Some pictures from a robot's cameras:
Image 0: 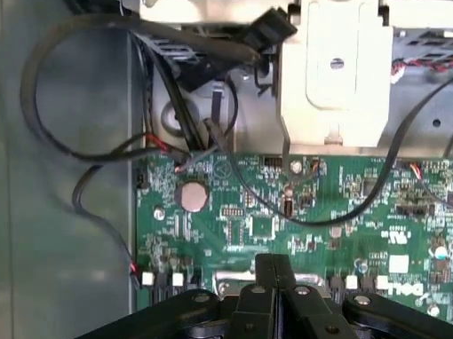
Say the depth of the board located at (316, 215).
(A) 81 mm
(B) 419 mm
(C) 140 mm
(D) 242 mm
(D)
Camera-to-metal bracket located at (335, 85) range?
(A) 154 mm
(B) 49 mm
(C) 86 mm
(A)
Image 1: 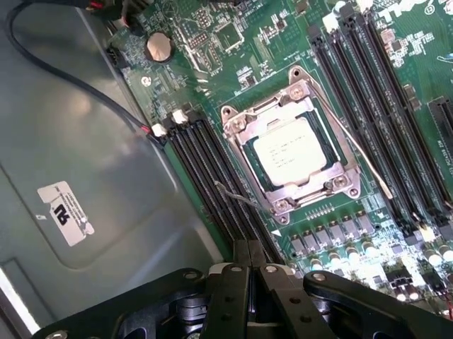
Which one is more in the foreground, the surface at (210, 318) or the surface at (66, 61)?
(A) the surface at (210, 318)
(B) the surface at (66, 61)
(A)
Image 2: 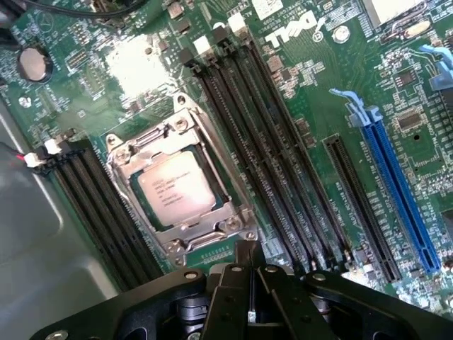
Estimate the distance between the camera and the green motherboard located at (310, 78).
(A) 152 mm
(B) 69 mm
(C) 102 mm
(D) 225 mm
(A)
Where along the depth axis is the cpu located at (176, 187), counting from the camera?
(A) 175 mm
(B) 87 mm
(A)
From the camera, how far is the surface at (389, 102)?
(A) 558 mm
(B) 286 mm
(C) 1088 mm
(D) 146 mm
(D)
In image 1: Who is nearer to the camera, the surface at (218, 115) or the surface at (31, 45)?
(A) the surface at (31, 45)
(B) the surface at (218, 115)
(A)
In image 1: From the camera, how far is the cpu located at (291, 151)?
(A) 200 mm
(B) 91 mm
(A)
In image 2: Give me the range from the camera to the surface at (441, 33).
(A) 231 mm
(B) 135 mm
(B)
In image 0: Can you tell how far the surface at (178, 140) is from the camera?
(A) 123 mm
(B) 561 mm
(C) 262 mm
(C)
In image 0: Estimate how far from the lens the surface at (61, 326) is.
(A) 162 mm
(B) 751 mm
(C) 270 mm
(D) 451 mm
(A)
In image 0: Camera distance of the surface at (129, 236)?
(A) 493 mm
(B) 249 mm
(B)
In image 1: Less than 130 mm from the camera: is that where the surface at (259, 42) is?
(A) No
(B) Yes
(A)
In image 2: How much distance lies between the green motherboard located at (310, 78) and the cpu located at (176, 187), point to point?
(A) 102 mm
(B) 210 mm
(A)
